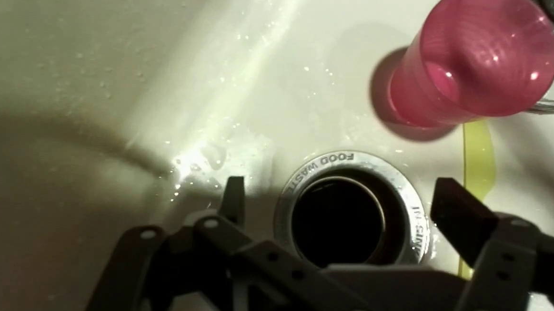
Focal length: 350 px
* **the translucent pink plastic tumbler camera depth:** 250mm
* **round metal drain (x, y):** x=338, y=223
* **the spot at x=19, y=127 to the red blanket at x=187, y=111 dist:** not in view
